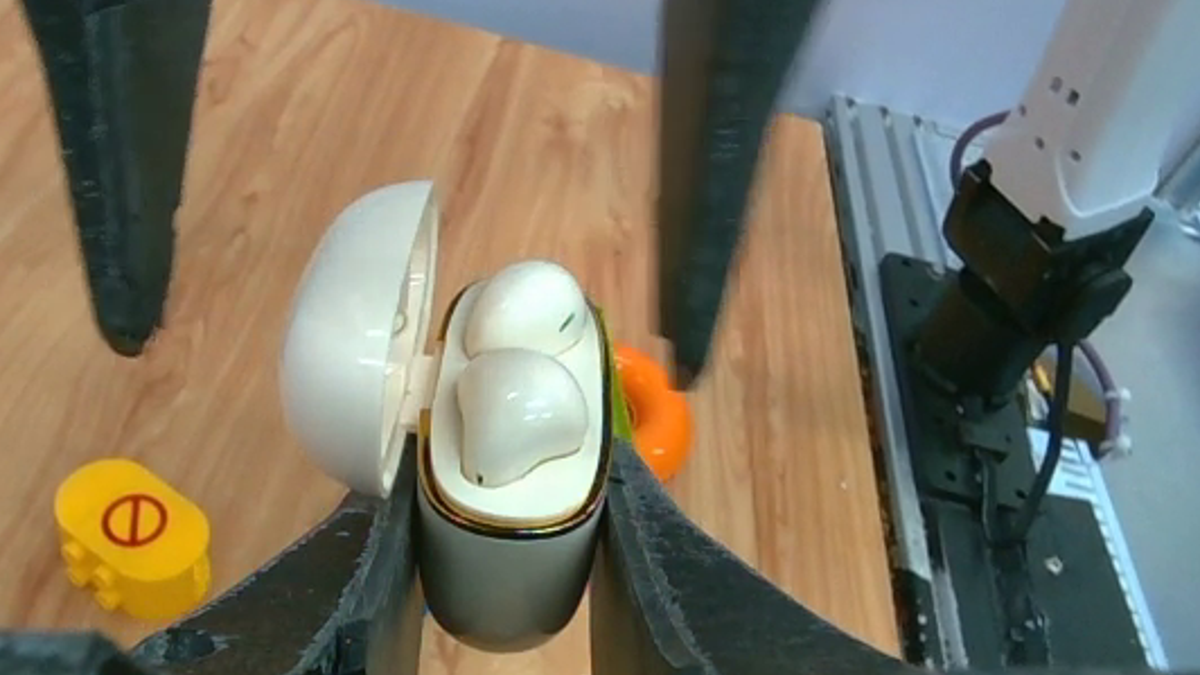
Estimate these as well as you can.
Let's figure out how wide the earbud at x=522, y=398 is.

About 0.014 m.

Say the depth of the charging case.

About 0.101 m.

